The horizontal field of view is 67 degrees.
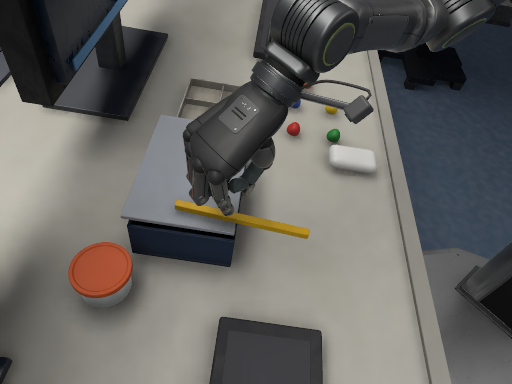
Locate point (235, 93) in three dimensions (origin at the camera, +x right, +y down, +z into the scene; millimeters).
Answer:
(-24, -115, 454)

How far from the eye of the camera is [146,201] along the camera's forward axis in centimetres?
57.9

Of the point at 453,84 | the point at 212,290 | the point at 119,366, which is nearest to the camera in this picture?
the point at 119,366

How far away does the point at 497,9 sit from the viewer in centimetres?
207.1

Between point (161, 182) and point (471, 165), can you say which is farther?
point (471, 165)

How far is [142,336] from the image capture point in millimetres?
546

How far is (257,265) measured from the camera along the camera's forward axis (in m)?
0.64

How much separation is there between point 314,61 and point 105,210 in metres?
0.45

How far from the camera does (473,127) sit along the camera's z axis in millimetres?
2272

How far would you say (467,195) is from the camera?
6.221 ft

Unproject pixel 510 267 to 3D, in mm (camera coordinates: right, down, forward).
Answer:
(696, 207, 1066)

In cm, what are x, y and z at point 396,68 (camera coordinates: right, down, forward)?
(93.5, -82.2, 259.4)

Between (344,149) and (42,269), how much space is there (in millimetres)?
594

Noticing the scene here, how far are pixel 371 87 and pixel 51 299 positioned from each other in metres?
0.88

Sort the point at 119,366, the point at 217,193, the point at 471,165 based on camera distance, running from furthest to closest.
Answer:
1. the point at 471,165
2. the point at 119,366
3. the point at 217,193

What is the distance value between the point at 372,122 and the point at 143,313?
67.2 cm

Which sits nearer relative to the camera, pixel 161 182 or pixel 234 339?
pixel 234 339

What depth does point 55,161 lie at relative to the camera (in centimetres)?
72.9

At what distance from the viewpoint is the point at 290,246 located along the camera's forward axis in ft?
2.22

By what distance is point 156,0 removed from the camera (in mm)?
1191

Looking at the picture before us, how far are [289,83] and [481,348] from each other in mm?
1085

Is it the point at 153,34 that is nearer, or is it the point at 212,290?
the point at 212,290

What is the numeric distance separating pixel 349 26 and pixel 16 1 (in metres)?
0.43
